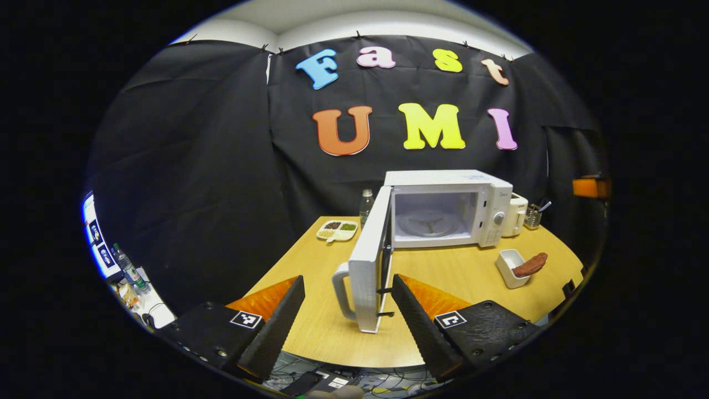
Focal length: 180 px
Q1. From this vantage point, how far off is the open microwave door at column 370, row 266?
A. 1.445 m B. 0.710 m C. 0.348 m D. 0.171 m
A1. D.

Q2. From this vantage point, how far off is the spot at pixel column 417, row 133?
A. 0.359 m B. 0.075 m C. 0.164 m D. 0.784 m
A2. D.

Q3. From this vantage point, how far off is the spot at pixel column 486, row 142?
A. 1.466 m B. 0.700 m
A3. B.

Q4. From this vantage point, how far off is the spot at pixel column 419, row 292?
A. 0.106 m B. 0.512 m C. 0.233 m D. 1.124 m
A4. A.

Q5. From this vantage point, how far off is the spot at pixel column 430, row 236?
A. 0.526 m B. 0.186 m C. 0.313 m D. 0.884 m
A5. A.

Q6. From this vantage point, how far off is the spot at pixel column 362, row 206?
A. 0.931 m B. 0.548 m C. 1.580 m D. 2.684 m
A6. B.

